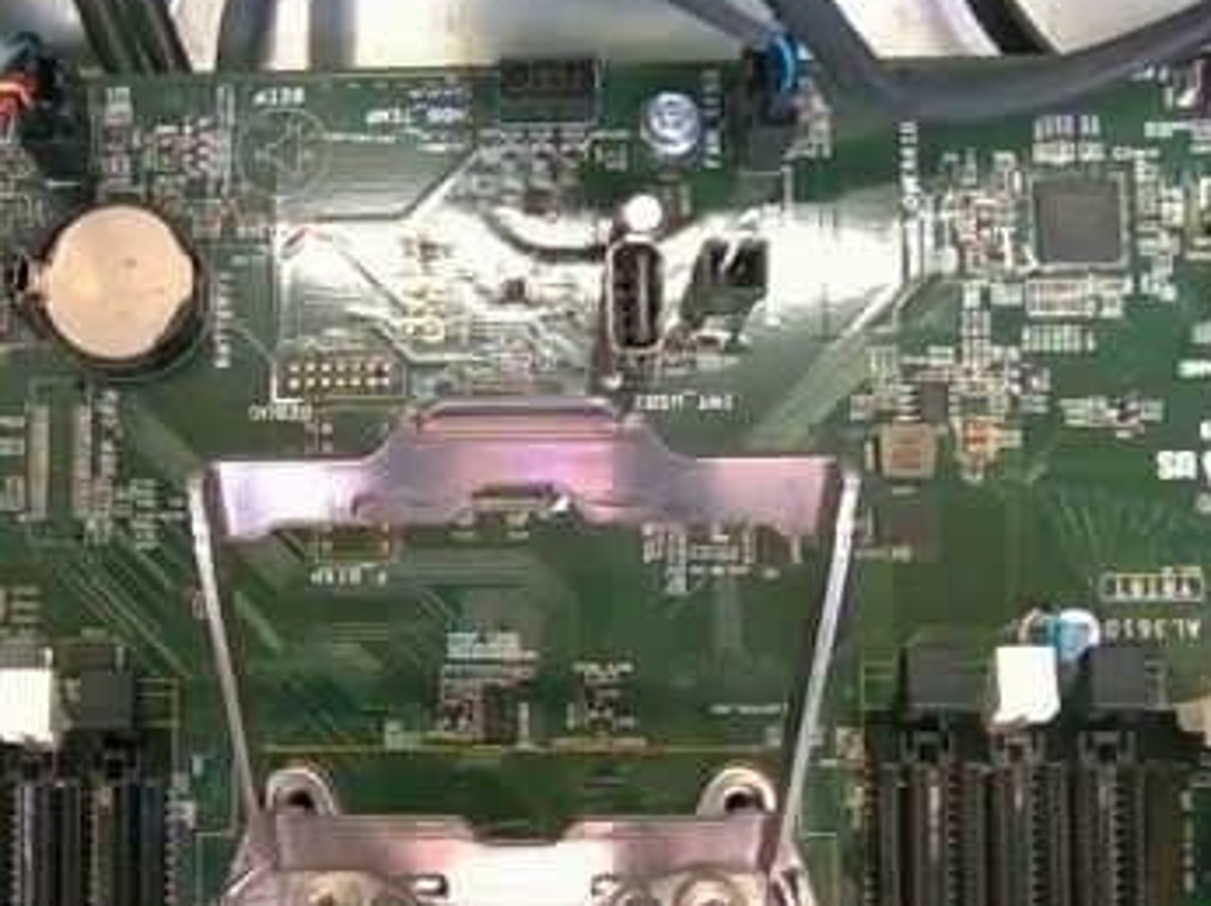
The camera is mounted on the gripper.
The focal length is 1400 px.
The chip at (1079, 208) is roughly 0.4 in across.
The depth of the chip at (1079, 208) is 6.9 in.
